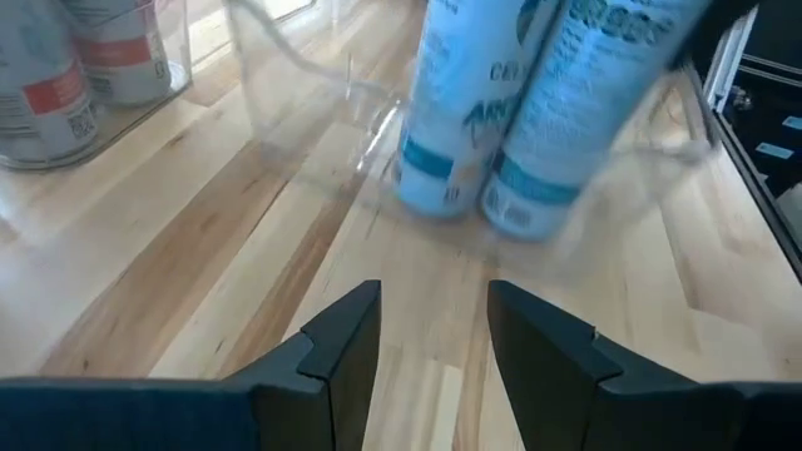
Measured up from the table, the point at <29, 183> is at 0.0 cm.
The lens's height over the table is 18.6 cm.
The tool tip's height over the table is 9.5 cm.
